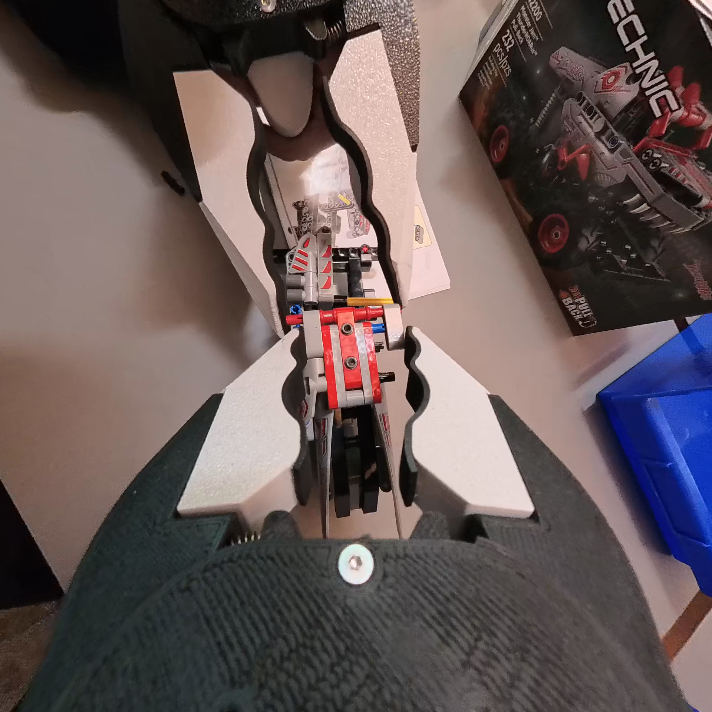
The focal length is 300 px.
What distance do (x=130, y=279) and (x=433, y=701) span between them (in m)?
0.24

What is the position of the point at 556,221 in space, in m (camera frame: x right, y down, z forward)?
(0.177, -0.118, 0.264)

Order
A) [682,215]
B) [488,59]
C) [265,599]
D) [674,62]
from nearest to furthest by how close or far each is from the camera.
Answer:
[265,599] < [674,62] < [682,215] < [488,59]

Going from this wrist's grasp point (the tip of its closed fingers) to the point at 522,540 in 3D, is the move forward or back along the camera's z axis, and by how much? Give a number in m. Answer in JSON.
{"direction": "back", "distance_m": 0.096}

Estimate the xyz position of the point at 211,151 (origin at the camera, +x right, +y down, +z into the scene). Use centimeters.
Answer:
(-5.5, -7.8, 11.4)

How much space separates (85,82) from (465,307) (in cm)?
32.1

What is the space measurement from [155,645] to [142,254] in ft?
0.73

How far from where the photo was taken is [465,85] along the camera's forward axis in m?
0.28

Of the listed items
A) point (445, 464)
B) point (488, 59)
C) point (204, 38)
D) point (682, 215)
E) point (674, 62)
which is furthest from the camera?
point (488, 59)

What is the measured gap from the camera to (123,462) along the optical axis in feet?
0.61

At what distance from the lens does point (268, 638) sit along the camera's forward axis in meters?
0.04

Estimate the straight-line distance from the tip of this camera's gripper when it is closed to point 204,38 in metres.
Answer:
0.12

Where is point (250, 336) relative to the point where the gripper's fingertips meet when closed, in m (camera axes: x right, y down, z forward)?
(-0.075, 0.001, 0.062)

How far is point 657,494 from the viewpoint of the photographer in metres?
0.27

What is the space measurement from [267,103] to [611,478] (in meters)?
0.41

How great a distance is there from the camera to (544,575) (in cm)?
5.2

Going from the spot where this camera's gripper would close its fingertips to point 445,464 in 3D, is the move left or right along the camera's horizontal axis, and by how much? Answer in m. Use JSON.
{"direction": "right", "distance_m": 0.021}

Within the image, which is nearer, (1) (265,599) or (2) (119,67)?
(1) (265,599)

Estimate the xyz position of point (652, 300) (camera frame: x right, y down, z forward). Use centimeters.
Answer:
(22.8, -4.3, 23.0)

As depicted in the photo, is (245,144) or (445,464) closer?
(445,464)

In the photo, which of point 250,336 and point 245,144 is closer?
point 245,144

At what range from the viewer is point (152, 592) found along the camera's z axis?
0.05m

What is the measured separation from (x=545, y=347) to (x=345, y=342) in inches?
9.41

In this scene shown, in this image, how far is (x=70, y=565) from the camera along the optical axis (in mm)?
173

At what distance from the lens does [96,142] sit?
19.9 cm

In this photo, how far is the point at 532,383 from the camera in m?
0.28
